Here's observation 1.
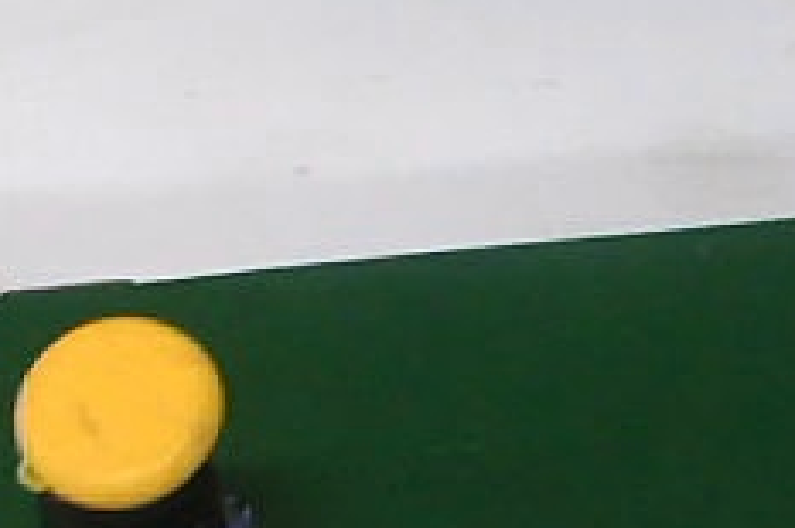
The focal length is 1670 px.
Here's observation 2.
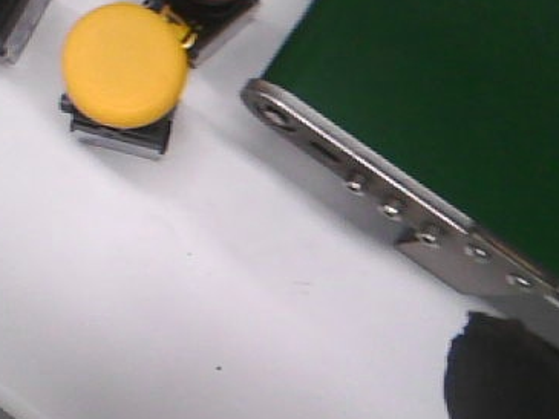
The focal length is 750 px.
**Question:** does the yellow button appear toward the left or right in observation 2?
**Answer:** left

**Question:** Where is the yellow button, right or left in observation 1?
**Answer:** left

